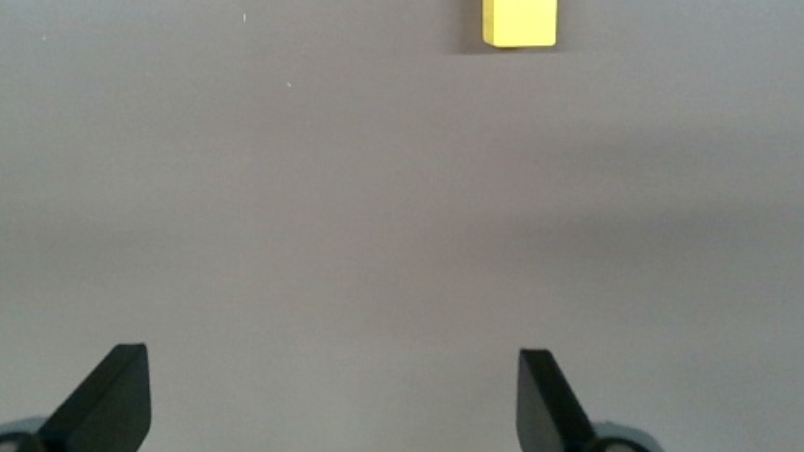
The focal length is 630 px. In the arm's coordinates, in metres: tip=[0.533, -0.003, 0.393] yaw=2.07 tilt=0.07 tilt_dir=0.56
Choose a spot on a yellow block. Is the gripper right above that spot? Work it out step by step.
Yellow block: pixel (518, 10)
Where the gripper would land: (362, 120)
Gap right in the picture ~ 0.124 m
Gap up in the picture ~ 0.093 m
Picture right, in the arm's axes = (cos(yaw), sin(yaw)) = (cos(2.07), sin(2.07)) = (-0.479, 0.878)
Picture up, in the arm's axes = (-sin(yaw), cos(yaw)) = (-0.878, -0.479)
Move = gap right * picture right + gap up * picture up = 0.124 * (-0.479, 0.878) + 0.093 * (-0.878, -0.479) = (-0.141, 0.064) m
New position = tip + move = (0.533, -0.003) + (-0.141, 0.064) = (0.392, 0.061) m
Distance to move = sqrt((-0.141)**2 + 0.064**2) = 0.155 m
Lined up (within 0.02 m)? 0.155 >= 0.02, so no
